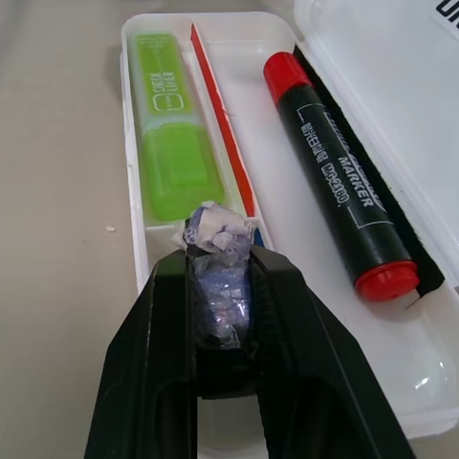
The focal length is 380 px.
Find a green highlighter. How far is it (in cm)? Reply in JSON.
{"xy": [179, 172], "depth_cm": 12.9}
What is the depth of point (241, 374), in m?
0.076
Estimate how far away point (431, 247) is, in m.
0.119
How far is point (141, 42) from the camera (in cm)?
17.6
